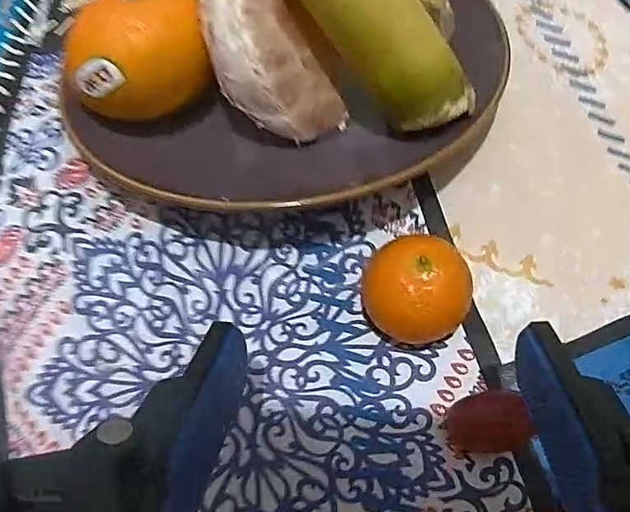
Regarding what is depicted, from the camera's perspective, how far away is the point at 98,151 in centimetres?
16.3

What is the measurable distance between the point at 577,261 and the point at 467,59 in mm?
91

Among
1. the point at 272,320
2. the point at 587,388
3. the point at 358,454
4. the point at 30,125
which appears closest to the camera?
the point at 587,388

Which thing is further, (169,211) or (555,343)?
(169,211)

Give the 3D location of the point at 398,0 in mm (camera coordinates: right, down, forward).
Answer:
(25, -81, 145)

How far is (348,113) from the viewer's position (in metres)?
0.18

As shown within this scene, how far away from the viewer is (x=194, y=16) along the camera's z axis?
159 mm

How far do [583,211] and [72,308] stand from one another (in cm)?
19.0

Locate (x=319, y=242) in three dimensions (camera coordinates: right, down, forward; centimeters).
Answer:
(0.2, -0.5, 17.2)

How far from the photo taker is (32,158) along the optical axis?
177 mm

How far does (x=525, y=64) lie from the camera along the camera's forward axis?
20.8 centimetres

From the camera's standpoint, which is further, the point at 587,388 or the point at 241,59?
the point at 241,59

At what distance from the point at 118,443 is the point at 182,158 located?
11.6cm

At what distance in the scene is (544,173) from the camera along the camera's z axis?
182 millimetres

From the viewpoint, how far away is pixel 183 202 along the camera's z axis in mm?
149

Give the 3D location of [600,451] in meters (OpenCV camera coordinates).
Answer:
(0.042, 0.031, 0.064)

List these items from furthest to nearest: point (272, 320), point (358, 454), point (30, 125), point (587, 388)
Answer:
point (30, 125) > point (272, 320) > point (358, 454) > point (587, 388)

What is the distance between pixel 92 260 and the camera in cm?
16.7

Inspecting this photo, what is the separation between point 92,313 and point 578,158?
196mm

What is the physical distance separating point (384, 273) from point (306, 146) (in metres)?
0.06

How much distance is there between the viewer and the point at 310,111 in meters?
0.17

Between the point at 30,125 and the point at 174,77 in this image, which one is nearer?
the point at 174,77
